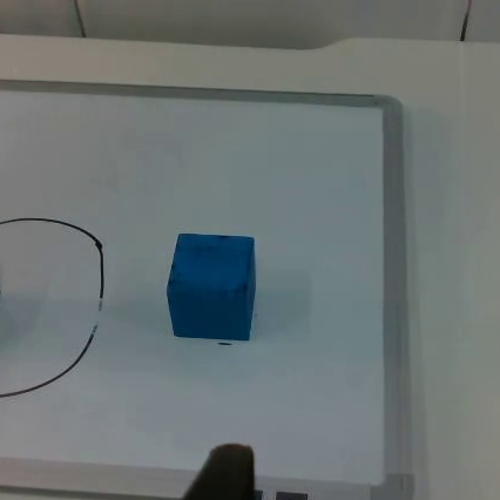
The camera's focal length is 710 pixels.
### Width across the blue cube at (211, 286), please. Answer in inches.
That'd be about 2.1 inches.

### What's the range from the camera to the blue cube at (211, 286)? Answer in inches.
Roughly 17.0 inches from the viewpoint.

